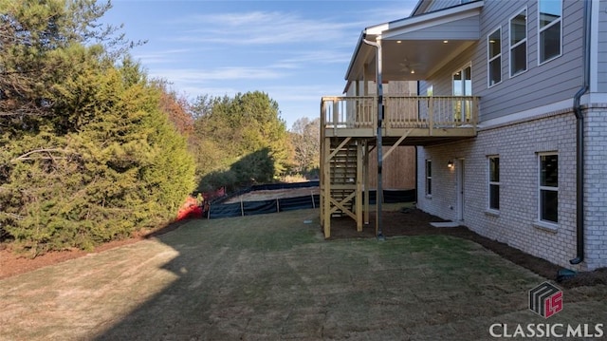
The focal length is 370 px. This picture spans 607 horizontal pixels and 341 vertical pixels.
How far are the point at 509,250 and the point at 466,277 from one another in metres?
2.31

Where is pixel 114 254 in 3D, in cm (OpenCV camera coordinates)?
(-464, 205, 902)

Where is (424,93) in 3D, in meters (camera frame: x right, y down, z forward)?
(4.86, -3.09, 14.77)

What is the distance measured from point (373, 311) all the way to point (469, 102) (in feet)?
24.1

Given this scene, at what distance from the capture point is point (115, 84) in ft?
32.7

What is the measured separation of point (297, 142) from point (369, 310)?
45.9 m

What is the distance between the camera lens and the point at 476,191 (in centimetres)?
951

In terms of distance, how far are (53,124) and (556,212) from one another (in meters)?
11.3

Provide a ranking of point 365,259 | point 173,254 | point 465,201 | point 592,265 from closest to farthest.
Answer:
point 592,265 < point 365,259 < point 173,254 < point 465,201

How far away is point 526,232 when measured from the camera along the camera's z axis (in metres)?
7.15

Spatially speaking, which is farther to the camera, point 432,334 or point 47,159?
point 47,159

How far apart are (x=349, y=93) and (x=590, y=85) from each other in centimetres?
1360

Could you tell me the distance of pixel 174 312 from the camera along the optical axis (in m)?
4.80

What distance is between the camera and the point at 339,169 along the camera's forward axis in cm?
1173

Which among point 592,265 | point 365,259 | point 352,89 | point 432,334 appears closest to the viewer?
point 432,334

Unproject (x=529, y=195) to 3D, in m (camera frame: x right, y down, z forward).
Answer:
(4.33, 0.47, 7.03)

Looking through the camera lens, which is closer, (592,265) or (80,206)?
(592,265)

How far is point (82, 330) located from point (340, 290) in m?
3.40

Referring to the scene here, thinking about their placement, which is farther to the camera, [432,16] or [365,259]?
[432,16]

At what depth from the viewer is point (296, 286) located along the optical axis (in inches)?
226

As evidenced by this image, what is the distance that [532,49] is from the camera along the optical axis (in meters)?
7.09

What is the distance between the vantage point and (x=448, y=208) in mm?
11664

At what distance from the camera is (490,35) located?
8961mm
